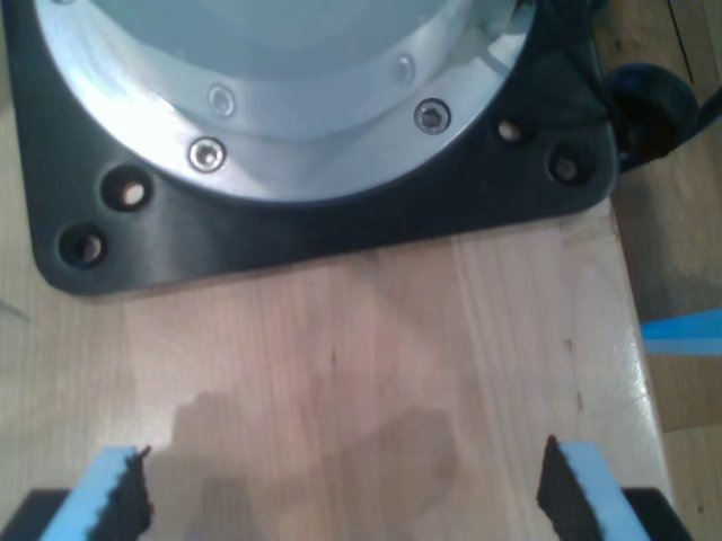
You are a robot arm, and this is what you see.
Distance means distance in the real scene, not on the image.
Q: Now find how far the point at column 602, row 40 is from the point at column 40, row 144.
A: Estimated: 97.5 cm.
Q: Give an estimate of the distance between the point at column 433, row 28 and the point at column 499, row 512.
A: The distance is about 11.9 cm.
Q: Does the point at column 307, row 510 lie farther from the camera than the point at column 602, row 40?
A: no
Q: Need depth of the point at column 433, row 28 from the camera.
A: Estimated at 10.3 cm.
Q: Quick check: how far is the point at column 507, row 299 from the point at column 307, row 510?
A: They're about 7.2 cm apart.
Q: Where along the depth axis is the point at column 536, row 133, counting from the camera?
A: It's roughly 17.4 cm from the lens.
Q: Can you tell if the point at column 507, row 299 is more than 9.4 cm away from the camera?
A: yes
Q: Please verify whether the lens is less than 9 cm from the point at column 499, row 512.
A: no
